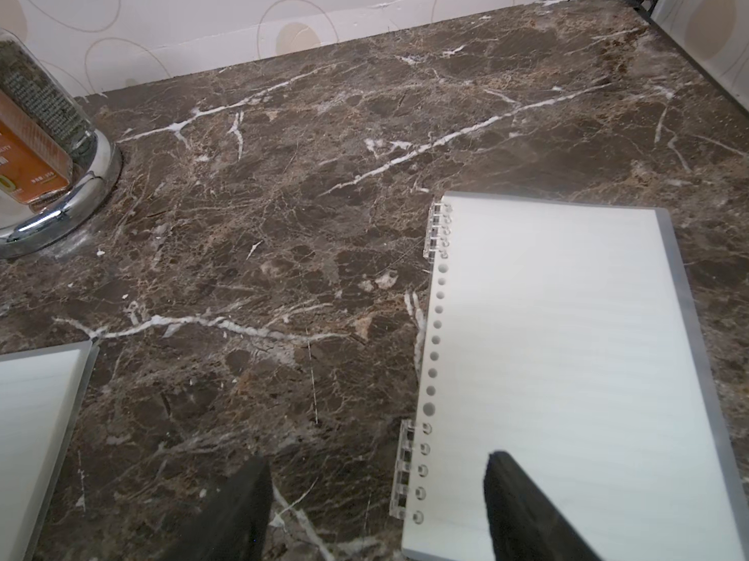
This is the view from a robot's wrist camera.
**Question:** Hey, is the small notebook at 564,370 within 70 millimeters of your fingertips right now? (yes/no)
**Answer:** no

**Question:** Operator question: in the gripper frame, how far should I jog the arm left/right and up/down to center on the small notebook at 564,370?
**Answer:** right 105 millimeters and down 43 millimeters

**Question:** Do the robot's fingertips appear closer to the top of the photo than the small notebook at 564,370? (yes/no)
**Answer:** no

